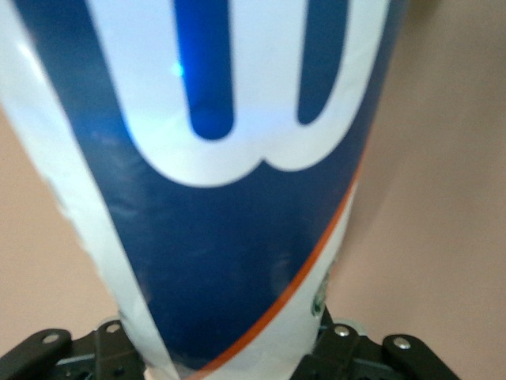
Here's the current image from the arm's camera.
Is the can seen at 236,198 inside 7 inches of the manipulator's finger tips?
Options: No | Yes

Yes

